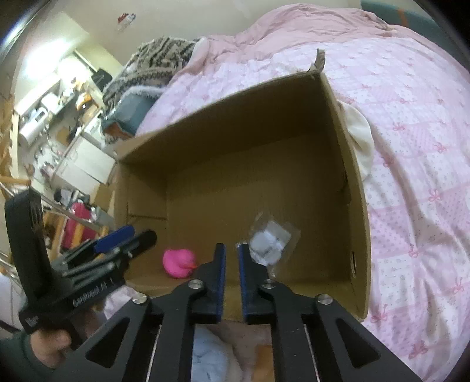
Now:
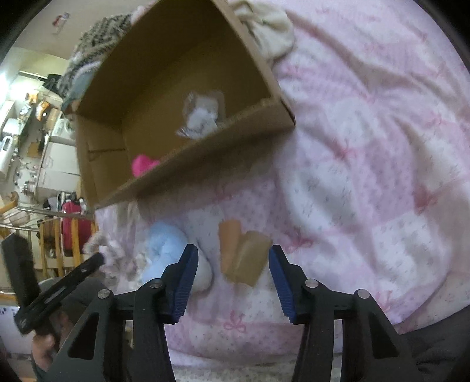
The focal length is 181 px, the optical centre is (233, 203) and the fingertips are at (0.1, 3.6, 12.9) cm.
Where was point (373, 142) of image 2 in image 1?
[403, 308]
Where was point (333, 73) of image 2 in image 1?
[395, 220]
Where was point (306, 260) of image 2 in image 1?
out of view
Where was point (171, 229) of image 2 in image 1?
[211, 337]
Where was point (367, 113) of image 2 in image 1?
[409, 277]
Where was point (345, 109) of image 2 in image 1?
[394, 270]
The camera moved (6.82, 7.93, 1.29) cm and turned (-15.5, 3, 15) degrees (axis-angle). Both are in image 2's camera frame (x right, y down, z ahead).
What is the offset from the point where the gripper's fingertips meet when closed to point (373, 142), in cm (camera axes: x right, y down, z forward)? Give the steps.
Match in image 1: (403, 308)
Lens distortion: too large to triangulate
Depth by eye ~ 11.2 cm
Right of the camera ~ 11.8 cm
Down from the camera ~ -5.2 cm
From the fingertips = (right, down, depth) - fingertips = (11.8, -5.2, 11.2) - (0.1, 3.6, 12.9) = (11.7, -8.8, -1.7) cm
Between the fingers? no
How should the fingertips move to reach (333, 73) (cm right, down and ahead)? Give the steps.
Match in image 1: (395, 220)
Lens distortion: too large to triangulate
Depth by eye ~ 14.3 cm
Right of the camera ~ 11.5 cm
Down from the camera ~ -14.9 cm
From the fingertips = (right, down, depth) - fingertips = (11.5, -14.9, 14.3) - (0.1, 3.6, 12.9) = (11.4, -18.5, 1.4) cm
Between the fingers? no
